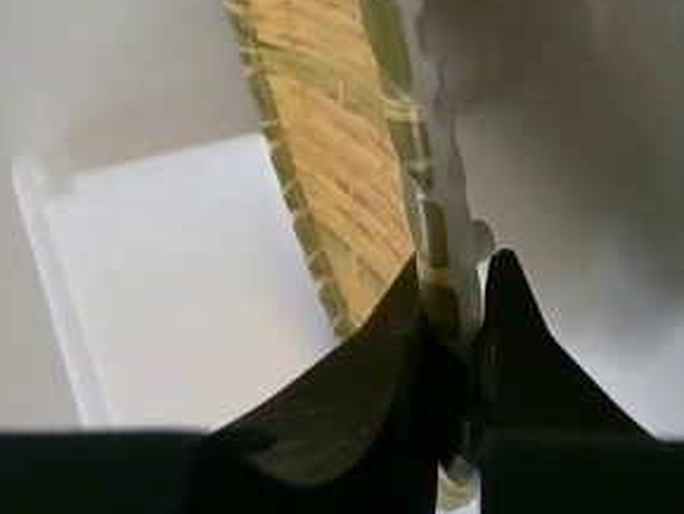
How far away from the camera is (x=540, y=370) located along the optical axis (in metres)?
0.094

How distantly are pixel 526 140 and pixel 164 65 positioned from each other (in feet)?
1.253

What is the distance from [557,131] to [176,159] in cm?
38.5

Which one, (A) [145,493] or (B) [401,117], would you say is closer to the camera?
(A) [145,493]

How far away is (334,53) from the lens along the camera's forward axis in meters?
0.205

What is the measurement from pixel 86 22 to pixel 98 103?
4.9 centimetres

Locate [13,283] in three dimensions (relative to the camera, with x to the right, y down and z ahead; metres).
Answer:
(-0.185, 0.013, 0.576)

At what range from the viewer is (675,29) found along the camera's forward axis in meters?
0.094

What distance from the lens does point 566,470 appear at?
1.31 inches

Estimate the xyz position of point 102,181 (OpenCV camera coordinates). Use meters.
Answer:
(-0.117, -0.039, 0.488)

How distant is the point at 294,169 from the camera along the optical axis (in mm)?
253

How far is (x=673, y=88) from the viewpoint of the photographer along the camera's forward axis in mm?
100

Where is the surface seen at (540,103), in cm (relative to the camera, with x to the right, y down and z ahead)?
(3.1, -2.4, 14.0)

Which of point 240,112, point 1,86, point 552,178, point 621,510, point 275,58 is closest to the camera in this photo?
point 621,510

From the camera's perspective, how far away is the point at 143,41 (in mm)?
491

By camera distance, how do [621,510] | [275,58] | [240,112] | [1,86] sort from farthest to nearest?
[240,112] → [1,86] → [275,58] → [621,510]

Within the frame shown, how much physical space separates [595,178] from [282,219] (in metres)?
0.348

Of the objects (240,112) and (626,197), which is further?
(240,112)

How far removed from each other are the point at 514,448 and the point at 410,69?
0.278ft

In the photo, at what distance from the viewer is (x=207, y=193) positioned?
484 mm

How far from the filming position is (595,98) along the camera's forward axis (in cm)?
12.1

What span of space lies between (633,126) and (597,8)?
16 mm

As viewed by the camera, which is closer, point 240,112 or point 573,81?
point 573,81
